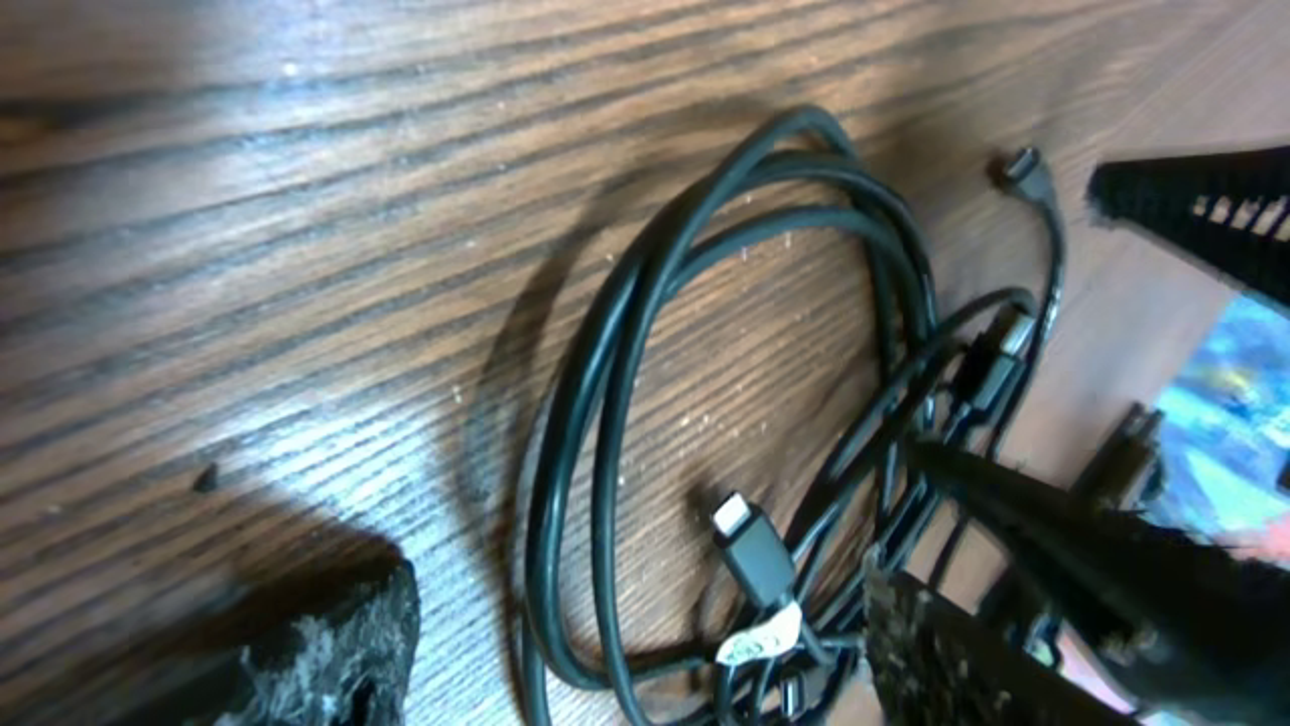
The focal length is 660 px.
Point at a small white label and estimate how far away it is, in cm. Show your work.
Location: (768, 638)
Endpoints: (722, 662), (800, 621)
Size in pixels = sqrt((800 - 722)**2 + (662 - 621)**2) = 88 px
Physical size ~ 2.2 cm
Distance = focal length * physical size / size in pixels = 660 * 2.2 / 88 = 16.5 cm
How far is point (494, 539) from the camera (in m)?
0.105
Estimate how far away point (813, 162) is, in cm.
11.6
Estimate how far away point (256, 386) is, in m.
0.072
